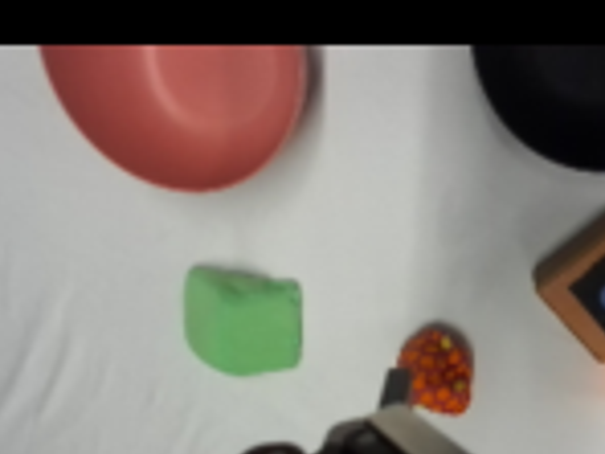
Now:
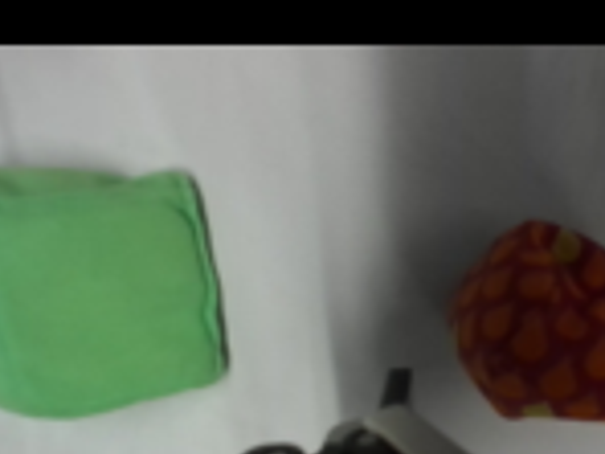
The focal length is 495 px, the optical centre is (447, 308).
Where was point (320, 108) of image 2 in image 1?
[356, 266]
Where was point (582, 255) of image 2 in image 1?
[449, 348]
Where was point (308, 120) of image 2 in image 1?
[350, 270]
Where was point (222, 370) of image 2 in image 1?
[297, 361]
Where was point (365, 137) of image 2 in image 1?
[373, 280]
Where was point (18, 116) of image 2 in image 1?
[231, 248]
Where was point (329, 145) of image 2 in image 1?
[357, 280]
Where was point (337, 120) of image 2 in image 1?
[362, 272]
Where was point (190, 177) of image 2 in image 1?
[297, 283]
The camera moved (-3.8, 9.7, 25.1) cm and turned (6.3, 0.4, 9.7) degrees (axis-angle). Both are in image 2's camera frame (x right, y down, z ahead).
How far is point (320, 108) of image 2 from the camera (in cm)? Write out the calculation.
In image 1: (356, 266)
Lens distortion: small
With the camera's turn undone = (356, 266) rotated by (-6.3, -0.4, -9.7) degrees = (351, 336)
Shift in y = 336 - 108 = 228 px
Pixels from centre = 336 - 308 = 28 px
Depth = (focal length · move down - pixels from centre · move ahead) / shift = (495 · 9.7 - 28 · 25.1) / 228 = (4801.5 - 702.8) / 228 = 4098.7 / 228 = 18.0 cm
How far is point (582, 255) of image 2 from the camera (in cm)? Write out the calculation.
In image 1: (449, 348)
Lens distortion: small
With the camera's turn undone = (449, 348) rotated by (-6.3, -0.4, -9.7) degrees = (457, 403)
Shift in y = 403 - 255 = 148 px
Pixels from centre = 403 - 308 = 95 px
Depth = (focal length · move down - pixels from centre · move ahead) / shift = (495 · 9.7 - 95 · 25.1) / 148 = (4801.5 - 2384.5) / 148 = 2417 / 148 = 16.3 cm
